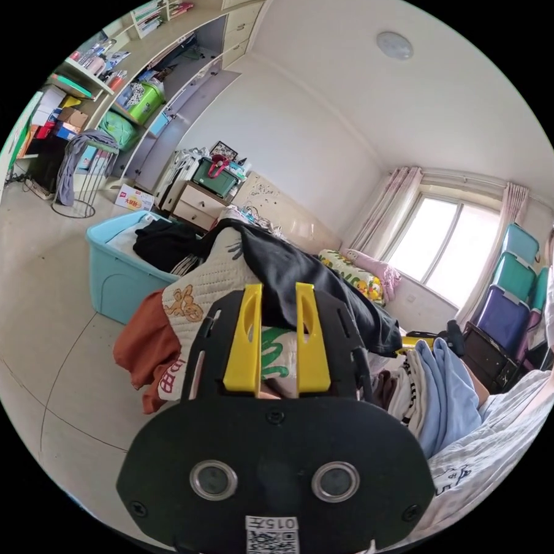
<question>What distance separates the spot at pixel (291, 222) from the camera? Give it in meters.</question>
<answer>3.20 m</answer>
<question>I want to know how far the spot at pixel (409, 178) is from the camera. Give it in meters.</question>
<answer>2.55 m</answer>
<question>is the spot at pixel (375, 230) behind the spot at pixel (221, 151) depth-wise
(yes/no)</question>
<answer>Yes</answer>
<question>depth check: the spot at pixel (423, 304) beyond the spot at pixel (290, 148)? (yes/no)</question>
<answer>No</answer>
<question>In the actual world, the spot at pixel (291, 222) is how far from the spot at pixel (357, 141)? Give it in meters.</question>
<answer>2.47 m</answer>
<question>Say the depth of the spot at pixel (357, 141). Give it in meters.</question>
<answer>2.83 m</answer>
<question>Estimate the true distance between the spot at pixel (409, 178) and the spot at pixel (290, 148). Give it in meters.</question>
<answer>2.51 m</answer>
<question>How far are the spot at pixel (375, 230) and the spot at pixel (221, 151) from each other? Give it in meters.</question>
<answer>3.19 m</answer>
